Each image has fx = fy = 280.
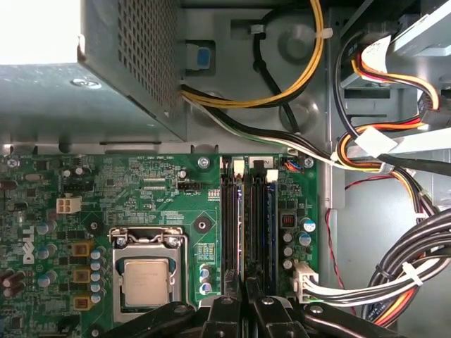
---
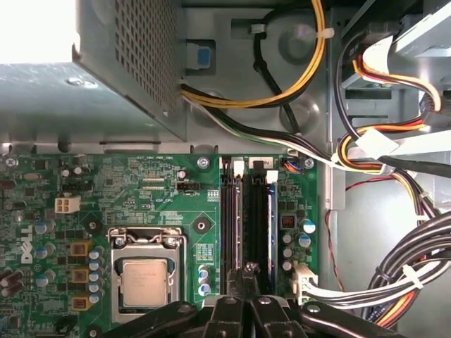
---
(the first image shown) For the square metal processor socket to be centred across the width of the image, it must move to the right.
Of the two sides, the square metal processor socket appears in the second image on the left.
